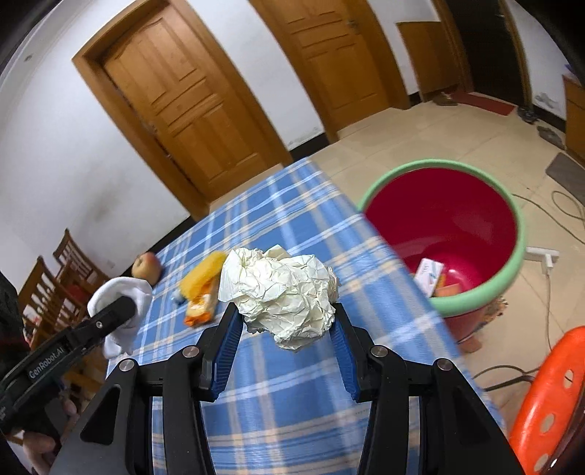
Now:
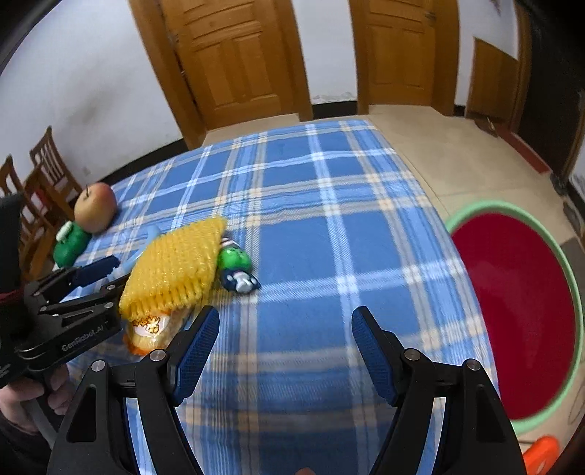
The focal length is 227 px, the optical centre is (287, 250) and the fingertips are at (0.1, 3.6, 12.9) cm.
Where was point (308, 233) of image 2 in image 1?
[272, 237]
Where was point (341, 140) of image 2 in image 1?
[288, 179]
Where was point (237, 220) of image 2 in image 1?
[237, 245]
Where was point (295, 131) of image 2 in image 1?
[261, 185]
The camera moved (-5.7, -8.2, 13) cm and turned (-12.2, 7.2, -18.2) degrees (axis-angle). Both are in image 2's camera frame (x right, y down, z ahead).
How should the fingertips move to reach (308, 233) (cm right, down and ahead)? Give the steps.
Match in image 1: (272, 237)
Lens distortion: small
Without the rotation = (272, 237) rotated by (12.2, -7.2, 18.2) degrees = (255, 178)
Shift in y = 178 - 233 = -55 px
Pixels from centre = 178 - 250 = -72 px
Depth = (focal length * move down - pixels from centre * move ahead) / shift = (227 * (-8.2) - (-72) * 13) / (-55) = (-1861.4 - (-936)) / (-55) = -925.4 / (-55) = 16.8 cm
Right of the camera = (x - centre x) * depth / focal length = (308 - 287) * 16.8 / 227 = 1.6 cm
Down from the camera = (y - centre y) * depth / focal length = (233 - 250) * 16.8 / 227 = -1.3 cm
From the fingertips = (right, down, depth) - fingertips = (1.6, -1.3, 16.8) - (0.1, 3.6, 12.9) = (1.5, -4.9, 3.9) cm
Between the fingers? no
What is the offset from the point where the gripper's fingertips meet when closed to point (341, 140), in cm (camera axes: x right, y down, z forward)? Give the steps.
Match in image 1: (288, 179)
Lens distortion: too large to triangulate
Depth ~ 24.8 cm
Right of the camera ~ 6.6 cm
Down from the camera ~ -13.4 cm
From the fingertips = (right, down, depth) - fingertips = (6.6, -13.4, 24.8) - (0.1, 3.6, 12.9) = (6.5, -17.0, 11.9) cm
Between the fingers? no
